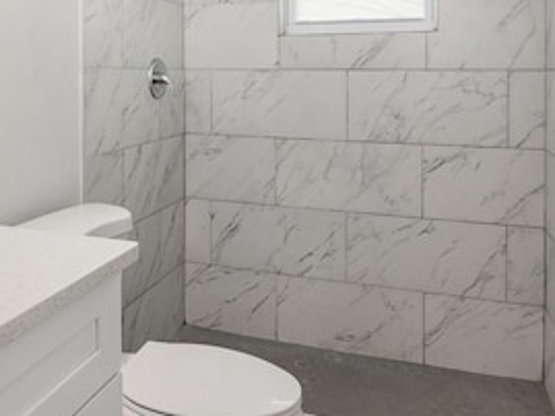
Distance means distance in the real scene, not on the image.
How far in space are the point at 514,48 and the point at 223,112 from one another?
1264 mm

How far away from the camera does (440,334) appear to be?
281 cm

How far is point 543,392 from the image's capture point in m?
2.66

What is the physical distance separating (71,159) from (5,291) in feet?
4.07

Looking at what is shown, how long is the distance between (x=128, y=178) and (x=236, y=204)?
683 millimetres

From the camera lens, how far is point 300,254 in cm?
292

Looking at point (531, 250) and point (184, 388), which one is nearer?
point (184, 388)

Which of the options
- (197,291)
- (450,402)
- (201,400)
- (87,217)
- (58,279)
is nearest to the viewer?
(58,279)

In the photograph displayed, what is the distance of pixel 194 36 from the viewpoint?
9.50 ft

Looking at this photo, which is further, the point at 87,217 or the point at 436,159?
the point at 436,159

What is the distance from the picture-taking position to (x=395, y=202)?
2.79 metres

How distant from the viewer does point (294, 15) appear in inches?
112

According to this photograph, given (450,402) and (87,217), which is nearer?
(87,217)

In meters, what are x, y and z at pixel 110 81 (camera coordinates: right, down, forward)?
(-0.63, -0.48, 2.24)

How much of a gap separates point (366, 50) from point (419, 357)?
135 centimetres

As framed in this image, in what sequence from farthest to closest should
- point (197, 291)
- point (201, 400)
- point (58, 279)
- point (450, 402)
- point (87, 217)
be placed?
point (197, 291), point (450, 402), point (87, 217), point (201, 400), point (58, 279)

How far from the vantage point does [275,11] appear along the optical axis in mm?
2793

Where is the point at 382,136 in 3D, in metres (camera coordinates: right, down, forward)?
(0.45, -0.32, 2.76)

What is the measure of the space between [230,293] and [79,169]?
1179mm

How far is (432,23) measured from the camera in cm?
267

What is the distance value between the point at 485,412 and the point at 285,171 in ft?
4.07

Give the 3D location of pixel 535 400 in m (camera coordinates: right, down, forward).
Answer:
(0.97, 0.73, 2.58)

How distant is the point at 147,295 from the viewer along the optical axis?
2624 millimetres
